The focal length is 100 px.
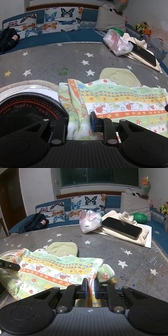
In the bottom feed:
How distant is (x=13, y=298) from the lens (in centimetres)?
17.0

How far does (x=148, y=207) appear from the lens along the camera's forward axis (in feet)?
4.495

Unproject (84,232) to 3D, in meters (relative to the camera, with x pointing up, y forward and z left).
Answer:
(0.077, 0.385, -0.003)

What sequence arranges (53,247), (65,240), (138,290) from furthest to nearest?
1. (65,240)
2. (53,247)
3. (138,290)

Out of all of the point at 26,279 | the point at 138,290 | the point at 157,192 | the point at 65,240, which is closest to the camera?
the point at 138,290

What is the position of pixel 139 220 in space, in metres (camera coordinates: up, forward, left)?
(0.504, 1.238, -0.839)

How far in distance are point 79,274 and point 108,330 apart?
0.145 meters

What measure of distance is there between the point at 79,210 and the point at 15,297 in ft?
5.384

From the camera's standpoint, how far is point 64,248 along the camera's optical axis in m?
0.294

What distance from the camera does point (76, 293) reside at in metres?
0.086

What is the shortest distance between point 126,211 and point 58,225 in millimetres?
1168

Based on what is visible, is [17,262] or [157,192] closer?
[17,262]

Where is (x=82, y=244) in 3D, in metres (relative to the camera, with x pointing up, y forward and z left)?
(0.023, 0.327, 0.006)

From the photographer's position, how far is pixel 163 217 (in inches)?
41.36

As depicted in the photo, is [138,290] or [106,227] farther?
[106,227]

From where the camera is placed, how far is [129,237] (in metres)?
0.316

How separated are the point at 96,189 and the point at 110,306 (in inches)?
98.11

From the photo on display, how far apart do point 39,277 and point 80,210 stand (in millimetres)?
1590

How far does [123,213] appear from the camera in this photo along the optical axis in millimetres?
365

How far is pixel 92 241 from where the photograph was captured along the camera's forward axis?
13.36 inches

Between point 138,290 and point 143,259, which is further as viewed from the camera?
point 143,259

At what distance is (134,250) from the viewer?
0.276 m

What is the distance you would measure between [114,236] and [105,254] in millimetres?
113
